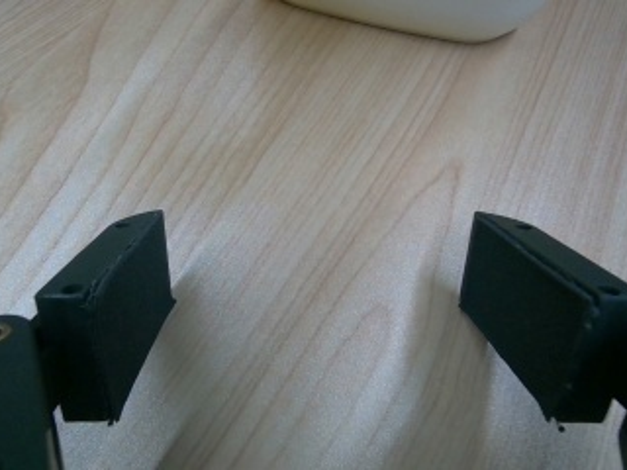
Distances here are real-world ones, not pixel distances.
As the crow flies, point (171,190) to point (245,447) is 3 inches.
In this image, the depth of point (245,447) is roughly 3 inches.
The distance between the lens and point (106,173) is 5 inches.
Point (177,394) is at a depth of 4 inches.
